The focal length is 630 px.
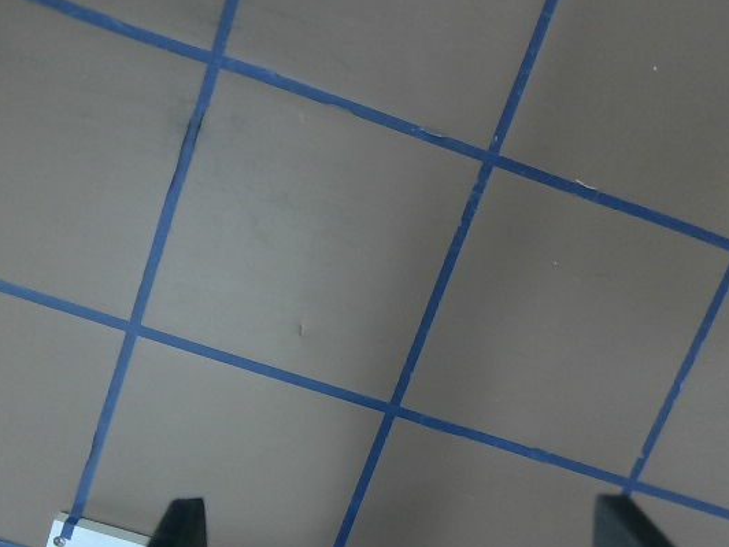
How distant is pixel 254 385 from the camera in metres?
0.547

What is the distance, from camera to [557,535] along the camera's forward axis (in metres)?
0.587

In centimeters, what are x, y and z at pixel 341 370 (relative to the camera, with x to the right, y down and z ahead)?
(-2.0, 8.4, 54.9)

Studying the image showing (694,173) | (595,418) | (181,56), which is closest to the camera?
(181,56)

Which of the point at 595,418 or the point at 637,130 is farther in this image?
the point at 595,418

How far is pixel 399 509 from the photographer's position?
57.4 centimetres

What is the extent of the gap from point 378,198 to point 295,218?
71 mm

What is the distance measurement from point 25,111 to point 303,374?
0.310 metres

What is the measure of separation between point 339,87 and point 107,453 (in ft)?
1.220

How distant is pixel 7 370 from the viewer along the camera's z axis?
53.3cm

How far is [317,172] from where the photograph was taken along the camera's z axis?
518mm

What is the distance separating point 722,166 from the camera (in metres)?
0.535

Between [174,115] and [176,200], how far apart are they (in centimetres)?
6.8

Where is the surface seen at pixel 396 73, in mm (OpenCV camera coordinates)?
(25, -159, 508)

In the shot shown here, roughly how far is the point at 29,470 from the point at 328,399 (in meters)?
0.271

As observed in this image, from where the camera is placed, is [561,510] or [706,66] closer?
[706,66]

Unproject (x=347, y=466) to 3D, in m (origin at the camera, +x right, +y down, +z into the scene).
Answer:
(-0.015, 0.173, 0.565)

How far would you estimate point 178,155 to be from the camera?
0.510 metres

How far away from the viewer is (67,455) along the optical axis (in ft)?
1.801

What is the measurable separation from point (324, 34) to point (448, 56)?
100 millimetres

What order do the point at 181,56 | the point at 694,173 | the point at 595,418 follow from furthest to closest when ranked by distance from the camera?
1. the point at 595,418
2. the point at 694,173
3. the point at 181,56

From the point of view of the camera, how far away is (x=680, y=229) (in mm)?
543

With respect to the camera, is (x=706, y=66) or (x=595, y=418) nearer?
(x=706, y=66)
